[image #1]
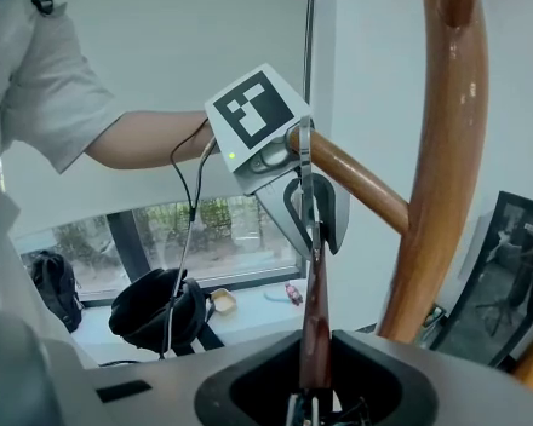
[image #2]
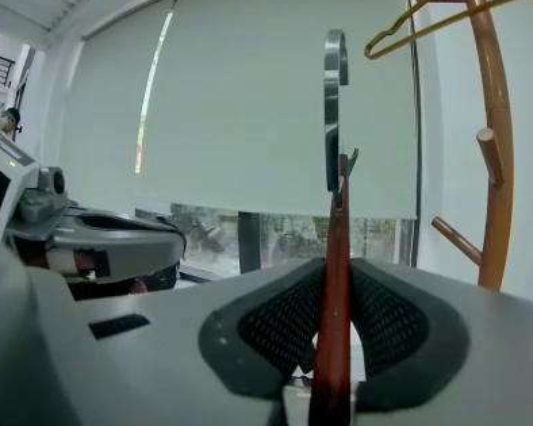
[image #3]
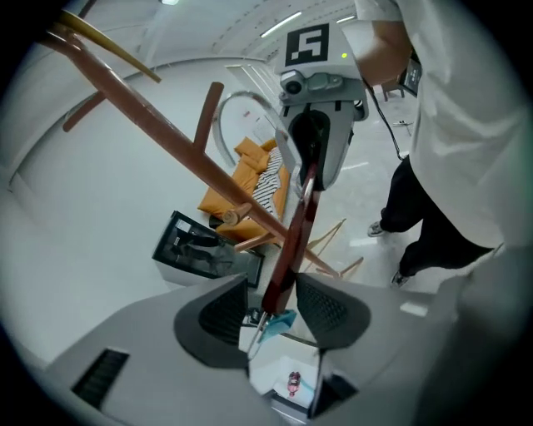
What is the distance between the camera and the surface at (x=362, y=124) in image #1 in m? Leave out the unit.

0.582

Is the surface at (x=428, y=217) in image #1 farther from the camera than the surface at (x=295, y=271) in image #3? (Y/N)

N.

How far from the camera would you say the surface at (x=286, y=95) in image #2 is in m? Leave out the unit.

0.967

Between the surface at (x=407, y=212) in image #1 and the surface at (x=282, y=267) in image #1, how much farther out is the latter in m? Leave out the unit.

1.060

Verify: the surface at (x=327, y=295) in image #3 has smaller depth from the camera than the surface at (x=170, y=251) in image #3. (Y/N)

Y.

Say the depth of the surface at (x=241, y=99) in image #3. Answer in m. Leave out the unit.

2.047

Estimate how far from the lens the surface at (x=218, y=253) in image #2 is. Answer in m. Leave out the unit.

1.603

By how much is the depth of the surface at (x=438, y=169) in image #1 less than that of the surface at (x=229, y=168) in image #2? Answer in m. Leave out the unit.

1.106

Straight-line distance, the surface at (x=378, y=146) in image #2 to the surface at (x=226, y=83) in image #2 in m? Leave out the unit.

0.948

